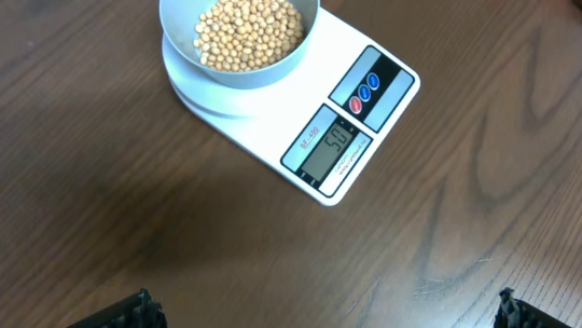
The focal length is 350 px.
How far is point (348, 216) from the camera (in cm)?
31.2
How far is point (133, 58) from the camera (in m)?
0.338
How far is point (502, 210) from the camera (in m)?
0.318
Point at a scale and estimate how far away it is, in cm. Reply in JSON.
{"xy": [313, 122], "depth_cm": 30.7}
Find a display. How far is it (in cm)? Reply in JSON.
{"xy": [330, 149], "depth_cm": 30.6}
